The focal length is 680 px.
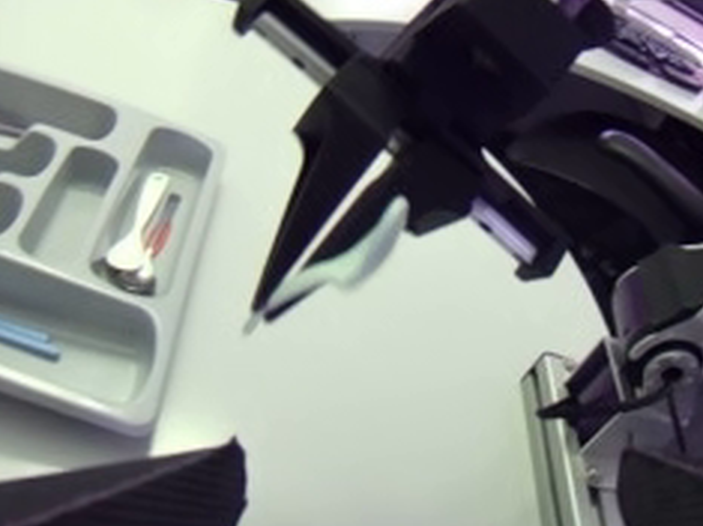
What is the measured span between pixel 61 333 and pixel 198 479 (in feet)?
1.177

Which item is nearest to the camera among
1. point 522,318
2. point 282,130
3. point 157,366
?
point 157,366

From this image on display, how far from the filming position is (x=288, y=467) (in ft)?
1.320

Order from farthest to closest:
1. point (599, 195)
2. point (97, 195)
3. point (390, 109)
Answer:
point (599, 195), point (97, 195), point (390, 109)

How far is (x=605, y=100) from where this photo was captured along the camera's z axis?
59.51 inches

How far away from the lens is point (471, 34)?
20.8 cm

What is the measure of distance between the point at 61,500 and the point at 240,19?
217mm

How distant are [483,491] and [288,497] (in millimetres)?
136

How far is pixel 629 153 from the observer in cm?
101.3

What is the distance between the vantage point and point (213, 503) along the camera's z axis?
0.095m

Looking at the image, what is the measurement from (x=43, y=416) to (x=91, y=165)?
20.6cm

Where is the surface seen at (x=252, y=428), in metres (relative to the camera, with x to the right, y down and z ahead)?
(-0.063, 0.103, 0.414)

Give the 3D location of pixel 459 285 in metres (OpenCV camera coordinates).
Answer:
(0.094, 0.020, 0.588)

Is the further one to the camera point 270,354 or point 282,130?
point 282,130

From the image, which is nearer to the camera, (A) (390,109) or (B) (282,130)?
(A) (390,109)

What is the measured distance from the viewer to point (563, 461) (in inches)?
16.77

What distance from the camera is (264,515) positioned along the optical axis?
1.224 ft

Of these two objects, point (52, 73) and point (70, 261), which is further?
point (52, 73)

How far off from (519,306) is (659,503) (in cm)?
52.3

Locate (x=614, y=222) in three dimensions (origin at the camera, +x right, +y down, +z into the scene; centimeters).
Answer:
(45.8, -7.3, 112.0)

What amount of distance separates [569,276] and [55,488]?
643 mm

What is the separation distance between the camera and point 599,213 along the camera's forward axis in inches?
45.04

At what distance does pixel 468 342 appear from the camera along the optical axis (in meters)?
0.538
